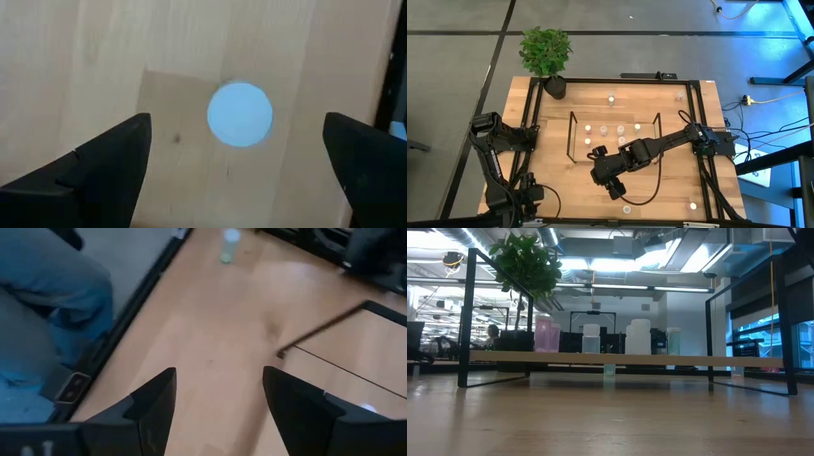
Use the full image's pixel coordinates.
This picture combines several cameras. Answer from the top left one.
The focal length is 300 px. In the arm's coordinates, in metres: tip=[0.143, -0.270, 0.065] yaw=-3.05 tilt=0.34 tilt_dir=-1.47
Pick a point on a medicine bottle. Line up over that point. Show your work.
Medicine bottle: at (239, 112)
Going straight down, the gripper lands at: (233, 122)
Error right in the picture: about 0.002 m
Error up in the picture: about 0.004 m
Picture right, in the arm's axes = (cos(yaw), sin(yaw)) = (cos(-3.05), sin(-3.05)) = (-0.996, -0.091)
Picture up, in the arm's axes = (-sin(yaw), cos(yaw)) = (0.091, -0.996)
Move = error right * picture right + error up * picture up = 0.002 * (-0.996, -0.091) + 0.004 * (0.091, -0.996) = (-0.002, -0.004) m
Goal = tip + move = (0.143, -0.270) + (-0.002, -0.004) = (0.141, -0.274) m
Length of the move = sqrt((-0.002)^2 + (-0.004)^2) = 0.004 m
Lined up before the move (within 0.02 m)? 0.004 < 0.02, so yes
